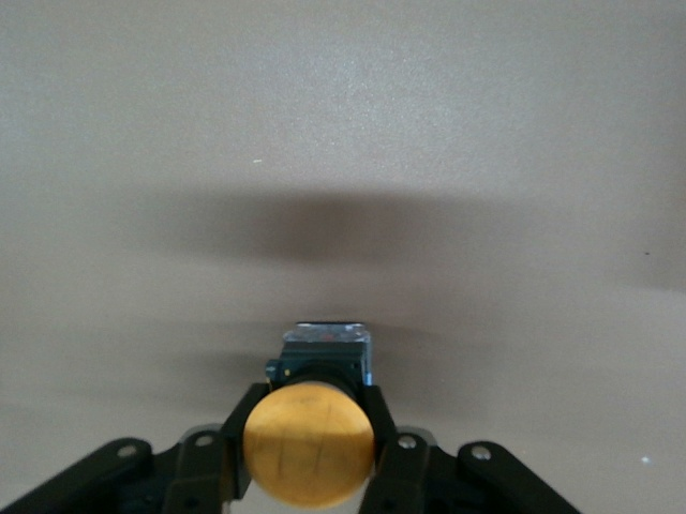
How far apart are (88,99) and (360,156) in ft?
0.392

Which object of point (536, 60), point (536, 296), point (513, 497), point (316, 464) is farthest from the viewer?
point (536, 296)

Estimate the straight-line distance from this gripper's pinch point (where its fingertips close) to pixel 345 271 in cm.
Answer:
6.1

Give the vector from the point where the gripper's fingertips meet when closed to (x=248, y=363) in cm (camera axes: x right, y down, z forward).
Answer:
(-3.6, -0.9, 3.7)

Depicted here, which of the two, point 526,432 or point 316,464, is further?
point 526,432

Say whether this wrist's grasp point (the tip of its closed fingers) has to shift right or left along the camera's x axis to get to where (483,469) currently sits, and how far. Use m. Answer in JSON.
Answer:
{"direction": "right", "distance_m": 0.045}

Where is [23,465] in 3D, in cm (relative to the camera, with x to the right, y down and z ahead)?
(-16.9, 10.8, 21.6)

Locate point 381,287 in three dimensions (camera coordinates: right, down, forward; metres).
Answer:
(0.016, 0.013, 0.191)

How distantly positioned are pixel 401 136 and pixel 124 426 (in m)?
0.197

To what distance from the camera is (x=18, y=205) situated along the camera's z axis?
0.613 ft

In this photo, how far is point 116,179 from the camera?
0.183m

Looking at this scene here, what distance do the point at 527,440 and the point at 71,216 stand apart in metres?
0.243

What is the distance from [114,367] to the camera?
0.665 feet

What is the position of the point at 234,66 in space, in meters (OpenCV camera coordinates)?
(-0.047, -0.080, 0.172)

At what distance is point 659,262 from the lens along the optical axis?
0.185 meters

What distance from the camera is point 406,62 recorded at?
0.170m

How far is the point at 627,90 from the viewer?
170 millimetres

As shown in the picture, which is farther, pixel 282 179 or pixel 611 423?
pixel 611 423

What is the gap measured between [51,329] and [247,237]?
0.108 meters

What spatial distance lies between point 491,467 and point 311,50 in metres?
0.162

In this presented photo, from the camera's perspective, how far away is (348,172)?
18.0cm

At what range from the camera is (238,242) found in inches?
7.41

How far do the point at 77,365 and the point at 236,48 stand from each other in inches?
6.61

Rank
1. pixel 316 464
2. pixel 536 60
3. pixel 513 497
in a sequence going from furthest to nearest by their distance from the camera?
pixel 536 60 > pixel 316 464 > pixel 513 497

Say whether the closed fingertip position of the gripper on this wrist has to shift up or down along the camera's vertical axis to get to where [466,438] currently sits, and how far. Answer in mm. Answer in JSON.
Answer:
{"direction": "down", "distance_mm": 30}

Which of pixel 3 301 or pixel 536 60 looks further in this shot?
pixel 3 301

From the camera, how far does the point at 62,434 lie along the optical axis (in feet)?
0.693
